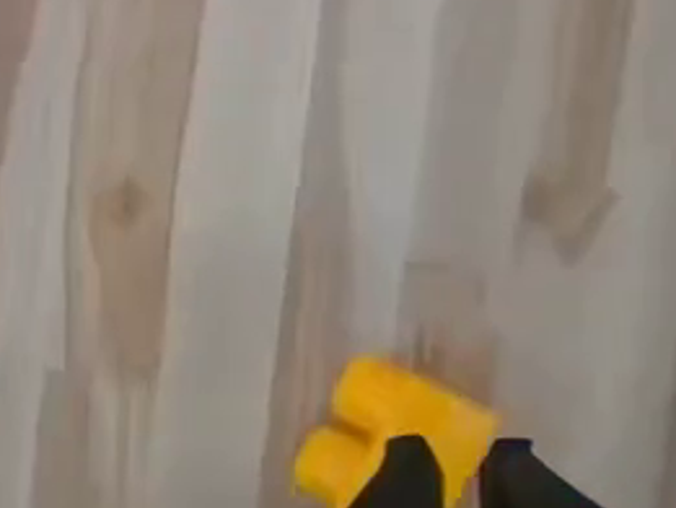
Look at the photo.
Query: Estimate how far from the lens point (133, 169) is.
Result: about 33 cm
Query: Please report the distance between the lens and point (40, 255).
Result: about 32 cm
Query: Give me the depth of point (480, 392).
Result: about 34 cm
